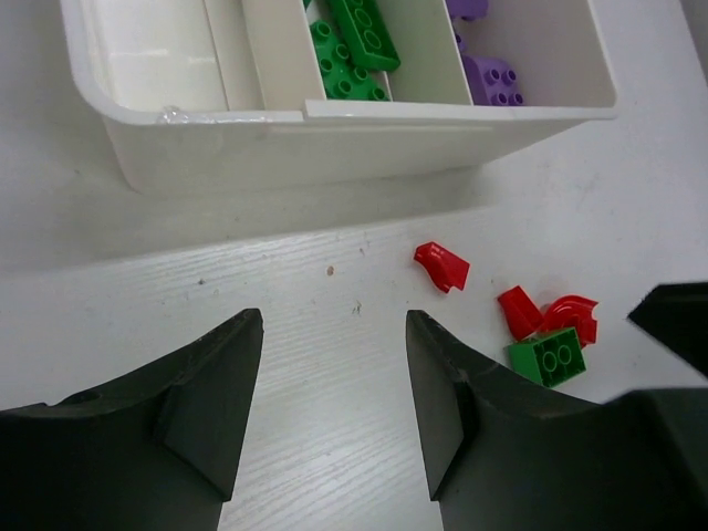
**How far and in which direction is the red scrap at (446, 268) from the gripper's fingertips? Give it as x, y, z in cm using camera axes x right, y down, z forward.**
[6.1, -1.8, 11.7]

